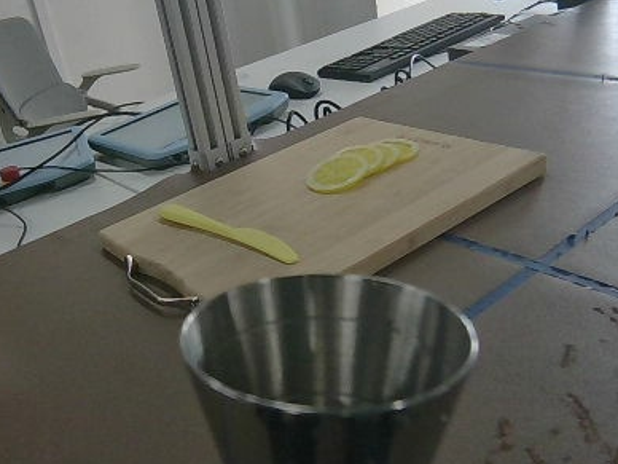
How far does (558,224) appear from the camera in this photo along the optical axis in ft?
1.90

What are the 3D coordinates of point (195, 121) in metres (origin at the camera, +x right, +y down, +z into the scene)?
(-0.117, -0.113, 0.750)

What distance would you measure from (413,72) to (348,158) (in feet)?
2.41

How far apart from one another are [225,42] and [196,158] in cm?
12.5

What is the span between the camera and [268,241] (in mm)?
580

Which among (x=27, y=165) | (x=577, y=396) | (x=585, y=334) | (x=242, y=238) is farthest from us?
(x=27, y=165)

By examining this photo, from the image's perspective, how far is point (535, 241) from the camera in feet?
1.84

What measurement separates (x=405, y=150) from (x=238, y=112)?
18.8cm

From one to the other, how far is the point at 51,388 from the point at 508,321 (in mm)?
300

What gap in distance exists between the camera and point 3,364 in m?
0.52

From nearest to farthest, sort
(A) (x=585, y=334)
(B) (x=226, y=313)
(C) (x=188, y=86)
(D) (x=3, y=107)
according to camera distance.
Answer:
(B) (x=226, y=313) < (A) (x=585, y=334) < (C) (x=188, y=86) < (D) (x=3, y=107)

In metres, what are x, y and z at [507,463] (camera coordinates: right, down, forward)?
(0.097, 0.113, 0.377)

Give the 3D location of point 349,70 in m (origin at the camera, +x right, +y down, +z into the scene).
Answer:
(0.077, -0.306, 1.399)

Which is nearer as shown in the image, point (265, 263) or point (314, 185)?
point (265, 263)

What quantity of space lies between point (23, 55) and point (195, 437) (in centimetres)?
202.1

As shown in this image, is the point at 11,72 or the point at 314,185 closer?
the point at 314,185

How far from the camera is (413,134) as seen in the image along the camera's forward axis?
749 mm

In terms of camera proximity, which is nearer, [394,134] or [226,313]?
[226,313]

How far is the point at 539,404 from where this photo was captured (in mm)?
410

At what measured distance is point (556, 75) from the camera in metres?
0.90

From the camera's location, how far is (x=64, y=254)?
2.187 feet

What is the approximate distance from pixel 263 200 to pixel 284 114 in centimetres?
61.9

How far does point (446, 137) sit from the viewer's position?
72.6 cm
